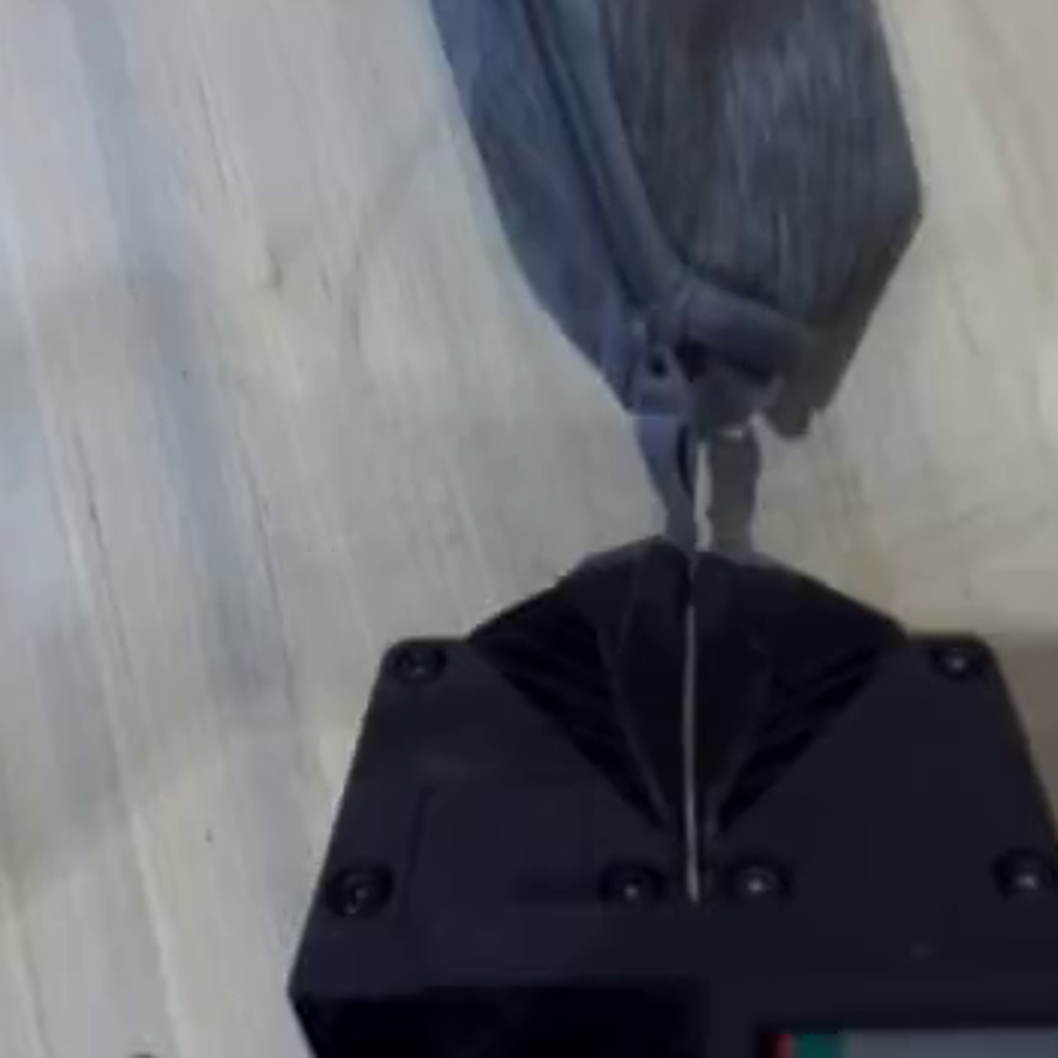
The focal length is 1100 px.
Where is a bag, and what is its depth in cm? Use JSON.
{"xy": [679, 94], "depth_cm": 20.2}
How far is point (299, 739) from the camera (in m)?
0.26
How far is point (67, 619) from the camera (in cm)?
27.2
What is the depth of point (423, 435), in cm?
25.4
